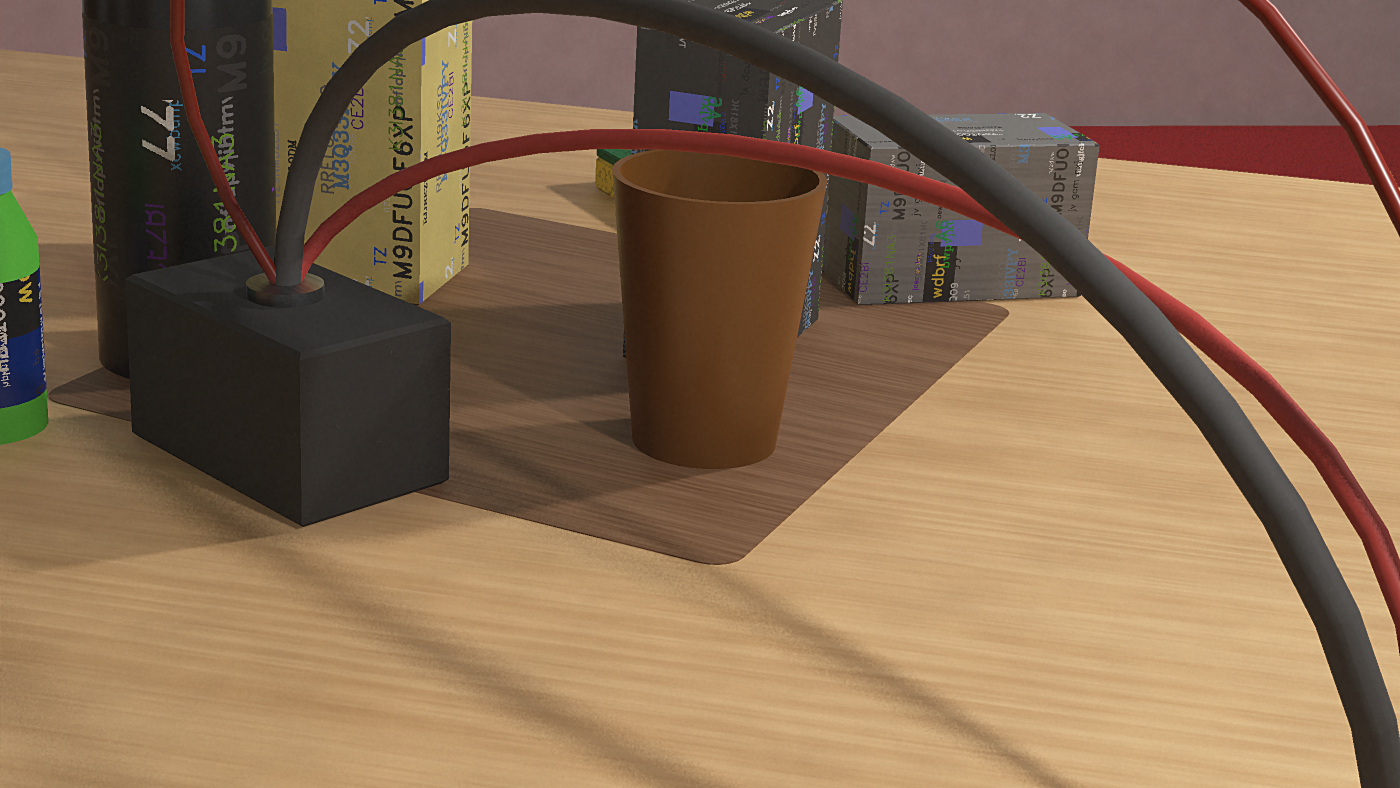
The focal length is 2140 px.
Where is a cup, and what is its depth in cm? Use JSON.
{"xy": [711, 299], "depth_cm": 81.1}
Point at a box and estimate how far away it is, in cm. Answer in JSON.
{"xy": [943, 243], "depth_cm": 104.7}
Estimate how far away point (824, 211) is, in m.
1.000
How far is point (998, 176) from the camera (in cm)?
52.6
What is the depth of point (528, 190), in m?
1.210
